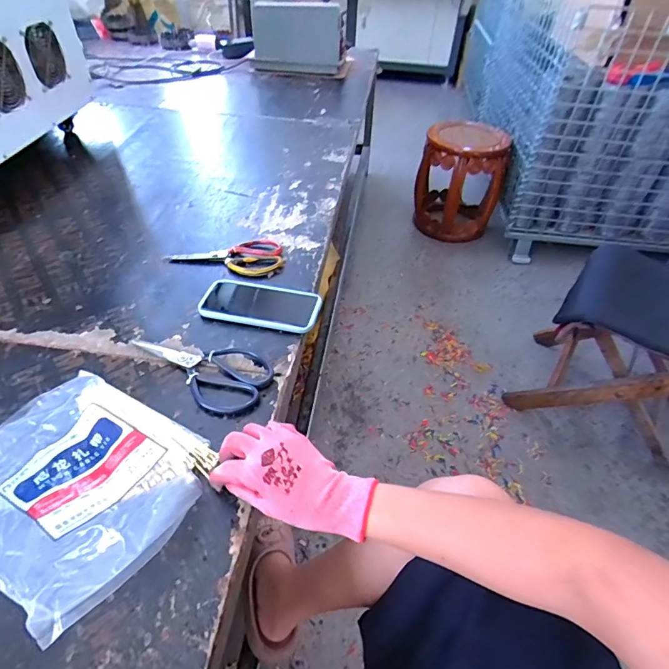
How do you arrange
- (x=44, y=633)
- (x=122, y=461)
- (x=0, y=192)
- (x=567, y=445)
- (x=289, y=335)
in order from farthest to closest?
1. (x=567, y=445)
2. (x=0, y=192)
3. (x=289, y=335)
4. (x=122, y=461)
5. (x=44, y=633)

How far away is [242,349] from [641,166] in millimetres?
1441

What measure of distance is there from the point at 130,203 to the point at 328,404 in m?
0.677

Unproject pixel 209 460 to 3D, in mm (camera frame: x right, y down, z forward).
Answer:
(-132, 132, 451)

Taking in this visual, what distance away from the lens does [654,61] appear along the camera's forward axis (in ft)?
4.031

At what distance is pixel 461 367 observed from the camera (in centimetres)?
128.7

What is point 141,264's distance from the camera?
27.93 inches

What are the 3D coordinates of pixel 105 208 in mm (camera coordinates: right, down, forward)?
(-456, -252, 856)

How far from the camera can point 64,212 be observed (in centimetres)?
83.5

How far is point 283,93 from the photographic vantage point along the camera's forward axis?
1.358 meters

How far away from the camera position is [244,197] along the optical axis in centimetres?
89.1

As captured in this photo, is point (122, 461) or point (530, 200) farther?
point (530, 200)

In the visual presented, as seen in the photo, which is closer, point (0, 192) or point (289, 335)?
point (289, 335)

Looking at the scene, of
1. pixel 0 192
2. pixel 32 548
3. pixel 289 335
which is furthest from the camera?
pixel 0 192

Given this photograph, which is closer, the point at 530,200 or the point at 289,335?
the point at 289,335

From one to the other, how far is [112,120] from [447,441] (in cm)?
122.7

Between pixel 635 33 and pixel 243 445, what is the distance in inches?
59.75

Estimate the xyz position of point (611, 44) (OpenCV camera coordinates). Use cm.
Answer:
(83.1, -86.8, 128.5)

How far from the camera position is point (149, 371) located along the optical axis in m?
0.542

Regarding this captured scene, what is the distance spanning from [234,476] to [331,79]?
1.494m

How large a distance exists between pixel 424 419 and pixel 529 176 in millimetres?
941

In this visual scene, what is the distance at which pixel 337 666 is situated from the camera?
77.9 cm

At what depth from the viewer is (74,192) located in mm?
876
